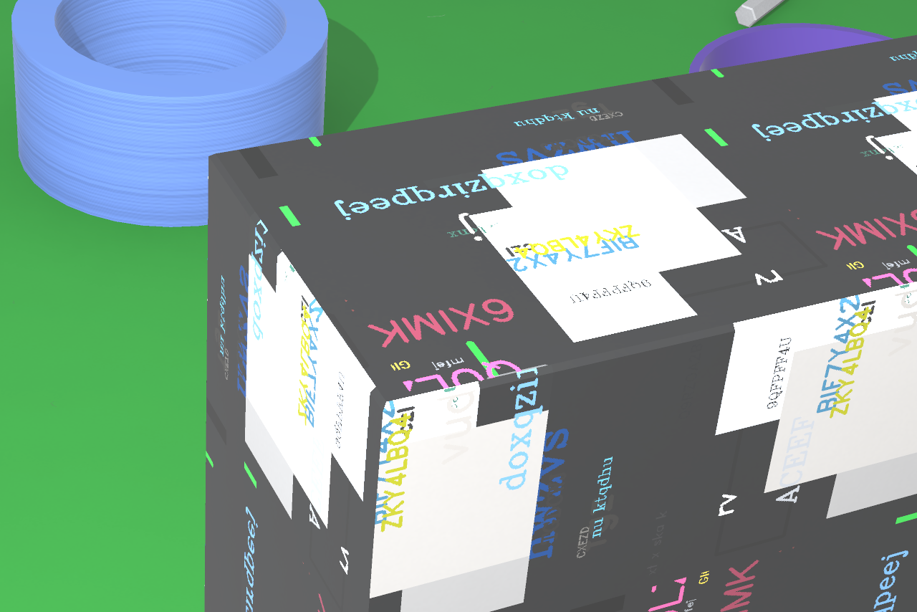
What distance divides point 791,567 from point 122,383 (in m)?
0.31

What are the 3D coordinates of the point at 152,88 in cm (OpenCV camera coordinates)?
(-9.5, -6.8, 63.7)

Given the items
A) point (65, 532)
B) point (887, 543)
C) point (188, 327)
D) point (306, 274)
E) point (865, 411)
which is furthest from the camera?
point (188, 327)

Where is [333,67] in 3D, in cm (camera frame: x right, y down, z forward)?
(-4.6, -8.8, 75.6)

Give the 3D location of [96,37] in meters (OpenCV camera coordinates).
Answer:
(-0.125, -0.093, 0.707)

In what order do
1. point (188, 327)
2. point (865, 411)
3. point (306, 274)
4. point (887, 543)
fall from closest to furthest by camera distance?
point (306, 274) → point (865, 411) → point (887, 543) → point (188, 327)

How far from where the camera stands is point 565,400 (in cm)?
28.2

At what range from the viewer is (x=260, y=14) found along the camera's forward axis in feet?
2.31

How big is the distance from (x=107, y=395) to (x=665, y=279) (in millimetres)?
320

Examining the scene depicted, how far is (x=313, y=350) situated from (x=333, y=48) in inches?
19.34

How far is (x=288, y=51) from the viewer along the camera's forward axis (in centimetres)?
66.4

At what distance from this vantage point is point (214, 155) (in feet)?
1.04

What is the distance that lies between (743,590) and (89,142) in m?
0.37

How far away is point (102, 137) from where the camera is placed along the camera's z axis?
64.5 centimetres

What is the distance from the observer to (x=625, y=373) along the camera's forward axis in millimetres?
284

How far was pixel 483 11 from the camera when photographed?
0.80 metres

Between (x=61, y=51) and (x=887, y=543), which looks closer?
(x=887, y=543)

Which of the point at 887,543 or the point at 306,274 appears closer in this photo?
the point at 306,274

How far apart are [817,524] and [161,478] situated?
274mm

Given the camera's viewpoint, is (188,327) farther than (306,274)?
Yes

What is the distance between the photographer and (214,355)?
0.34m

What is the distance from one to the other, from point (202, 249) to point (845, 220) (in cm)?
36.6

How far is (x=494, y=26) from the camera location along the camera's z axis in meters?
0.79
